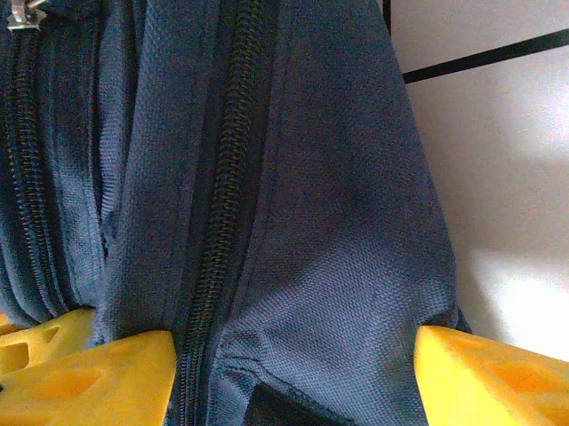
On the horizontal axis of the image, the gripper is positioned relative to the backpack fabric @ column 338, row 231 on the left.
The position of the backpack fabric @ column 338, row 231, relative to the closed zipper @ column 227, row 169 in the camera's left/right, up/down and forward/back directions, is 0.03 metres to the right, 0.02 metres down and 0.01 metres forward.
